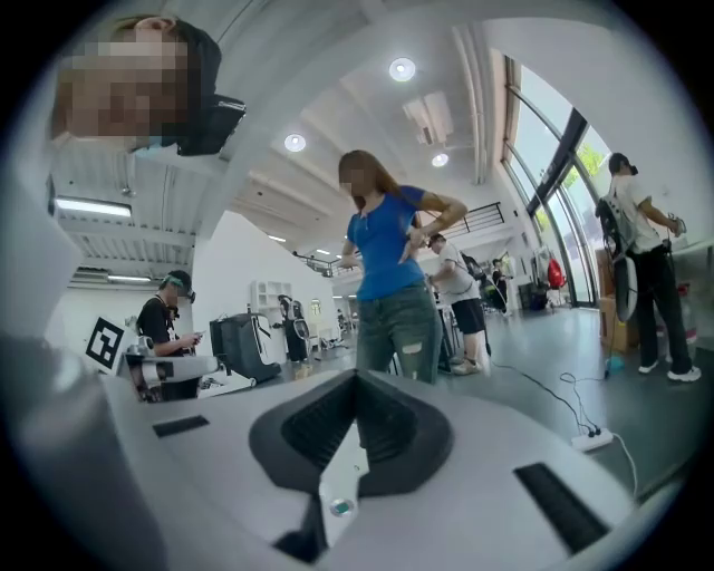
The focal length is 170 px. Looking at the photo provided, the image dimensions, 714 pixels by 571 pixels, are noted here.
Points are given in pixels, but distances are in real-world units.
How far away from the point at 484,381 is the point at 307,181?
7.808 meters

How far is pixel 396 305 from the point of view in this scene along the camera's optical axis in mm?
587

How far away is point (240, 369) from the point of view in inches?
79.25

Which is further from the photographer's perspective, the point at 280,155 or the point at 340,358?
the point at 280,155

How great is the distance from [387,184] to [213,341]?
3.228 meters

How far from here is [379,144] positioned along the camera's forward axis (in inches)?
182.30

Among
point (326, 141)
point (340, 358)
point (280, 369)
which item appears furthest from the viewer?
point (326, 141)

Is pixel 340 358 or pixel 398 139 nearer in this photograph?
pixel 340 358

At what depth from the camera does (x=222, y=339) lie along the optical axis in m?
2.125

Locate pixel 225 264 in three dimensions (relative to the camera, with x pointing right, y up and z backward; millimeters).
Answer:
(-2799, 471, -2922)

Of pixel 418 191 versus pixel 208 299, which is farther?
pixel 208 299

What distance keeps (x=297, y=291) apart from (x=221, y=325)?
243.0 centimetres

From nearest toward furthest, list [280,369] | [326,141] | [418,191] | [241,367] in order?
[418,191] < [241,367] < [280,369] < [326,141]

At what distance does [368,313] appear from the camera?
65.9 centimetres

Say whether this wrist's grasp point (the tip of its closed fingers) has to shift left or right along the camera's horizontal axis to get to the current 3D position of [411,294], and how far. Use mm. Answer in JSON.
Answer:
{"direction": "right", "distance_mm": 185}

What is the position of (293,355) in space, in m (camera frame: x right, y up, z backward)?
(-1.436, -1.463, -3.332)

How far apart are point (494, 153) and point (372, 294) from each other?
6.211 meters

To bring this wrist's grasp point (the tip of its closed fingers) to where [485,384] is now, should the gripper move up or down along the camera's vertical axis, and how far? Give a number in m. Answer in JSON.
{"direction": "down", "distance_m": 0.822}

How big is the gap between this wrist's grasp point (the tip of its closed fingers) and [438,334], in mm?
546

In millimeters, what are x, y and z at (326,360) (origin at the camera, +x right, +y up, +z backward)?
(-683, -1465, -3153)

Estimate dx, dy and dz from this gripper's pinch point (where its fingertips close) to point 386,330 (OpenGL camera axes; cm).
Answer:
(10.6, -11.1, -51.3)

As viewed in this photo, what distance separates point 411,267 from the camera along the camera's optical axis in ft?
2.006

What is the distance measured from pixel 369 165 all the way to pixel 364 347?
80.4cm

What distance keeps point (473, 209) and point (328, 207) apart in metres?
6.421

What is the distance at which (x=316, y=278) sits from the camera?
5.405 meters

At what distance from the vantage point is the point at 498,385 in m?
1.095

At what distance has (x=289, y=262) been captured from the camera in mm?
4598
